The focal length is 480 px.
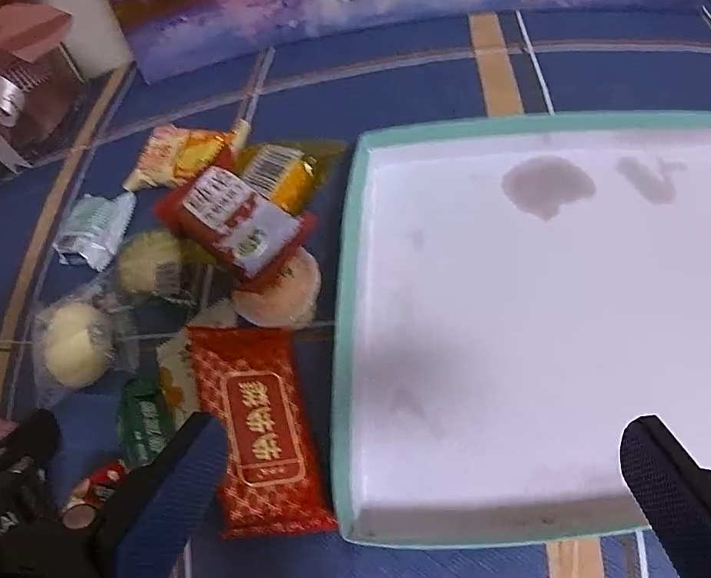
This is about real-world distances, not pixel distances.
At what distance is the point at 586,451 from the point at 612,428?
0.057 feet

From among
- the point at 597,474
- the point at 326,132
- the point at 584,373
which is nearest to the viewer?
the point at 597,474

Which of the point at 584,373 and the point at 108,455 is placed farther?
the point at 108,455

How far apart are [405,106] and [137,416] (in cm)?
27.6

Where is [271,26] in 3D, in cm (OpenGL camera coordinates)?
(-8.9, 25.1, -40.3)

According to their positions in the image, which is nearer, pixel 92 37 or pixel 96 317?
pixel 96 317

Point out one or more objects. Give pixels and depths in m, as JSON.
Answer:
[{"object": "tray", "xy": [347, 290], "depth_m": 0.244}]

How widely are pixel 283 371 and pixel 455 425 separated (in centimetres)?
9.5

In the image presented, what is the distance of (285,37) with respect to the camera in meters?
0.412

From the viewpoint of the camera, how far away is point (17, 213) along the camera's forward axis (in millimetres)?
437

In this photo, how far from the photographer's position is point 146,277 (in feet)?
0.974

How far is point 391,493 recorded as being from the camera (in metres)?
0.216

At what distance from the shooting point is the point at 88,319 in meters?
0.281

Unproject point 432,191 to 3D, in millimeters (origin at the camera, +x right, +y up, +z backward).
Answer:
(47, 60, -286)

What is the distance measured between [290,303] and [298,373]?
0.144 ft

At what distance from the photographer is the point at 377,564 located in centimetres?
20.3

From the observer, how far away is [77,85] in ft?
1.616

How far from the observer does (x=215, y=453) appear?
0.332ft
